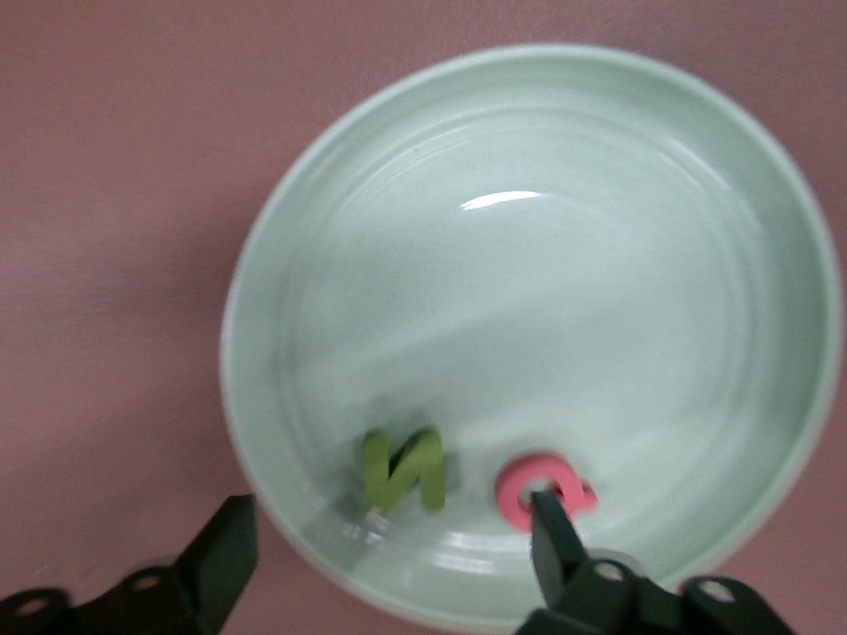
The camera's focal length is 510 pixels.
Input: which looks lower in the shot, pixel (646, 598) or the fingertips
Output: pixel (646, 598)
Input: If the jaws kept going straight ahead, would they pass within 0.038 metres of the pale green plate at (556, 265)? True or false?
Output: false
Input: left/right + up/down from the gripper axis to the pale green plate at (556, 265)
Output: right: 0.056 metres; up: 0.077 metres
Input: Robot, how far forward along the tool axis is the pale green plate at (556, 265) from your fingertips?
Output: 0.021 metres
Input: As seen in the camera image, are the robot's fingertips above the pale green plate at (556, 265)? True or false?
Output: false
